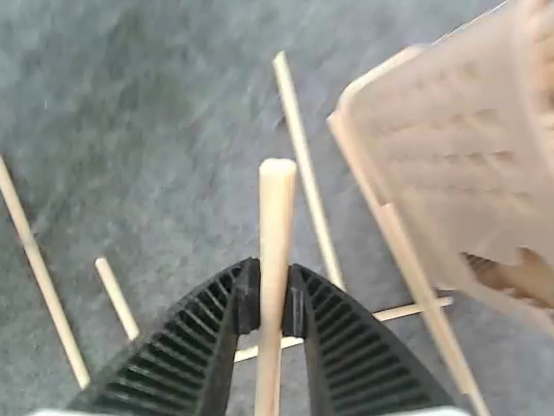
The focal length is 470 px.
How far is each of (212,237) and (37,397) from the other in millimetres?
122

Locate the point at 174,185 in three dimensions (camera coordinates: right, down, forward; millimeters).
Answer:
(-56, -12, 260)

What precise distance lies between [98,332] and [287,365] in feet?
0.35

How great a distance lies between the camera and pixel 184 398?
86mm

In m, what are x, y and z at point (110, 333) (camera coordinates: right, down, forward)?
(-0.089, 0.067, 0.261)

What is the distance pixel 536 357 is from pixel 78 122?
12.67 inches

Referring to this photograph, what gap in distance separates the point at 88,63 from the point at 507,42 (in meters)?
0.20

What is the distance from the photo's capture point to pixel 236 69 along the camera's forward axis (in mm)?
259

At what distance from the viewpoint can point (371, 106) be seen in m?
0.23

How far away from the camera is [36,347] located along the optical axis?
10.03 inches

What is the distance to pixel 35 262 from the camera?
251 millimetres

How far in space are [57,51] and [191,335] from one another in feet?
0.66

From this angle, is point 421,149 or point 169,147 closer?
point 421,149

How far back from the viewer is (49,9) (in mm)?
241

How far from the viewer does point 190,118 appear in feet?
0.85

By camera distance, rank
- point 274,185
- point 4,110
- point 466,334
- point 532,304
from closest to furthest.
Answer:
point 274,185
point 532,304
point 4,110
point 466,334

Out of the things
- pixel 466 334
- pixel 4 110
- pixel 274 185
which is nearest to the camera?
pixel 274 185

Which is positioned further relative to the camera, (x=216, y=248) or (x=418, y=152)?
(x=216, y=248)

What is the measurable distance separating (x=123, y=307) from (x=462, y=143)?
19.2cm

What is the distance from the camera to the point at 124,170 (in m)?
0.26

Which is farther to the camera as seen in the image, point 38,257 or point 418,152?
point 38,257

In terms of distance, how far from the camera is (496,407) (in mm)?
309

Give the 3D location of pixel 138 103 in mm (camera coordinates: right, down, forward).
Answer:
(-73, -55, 253)
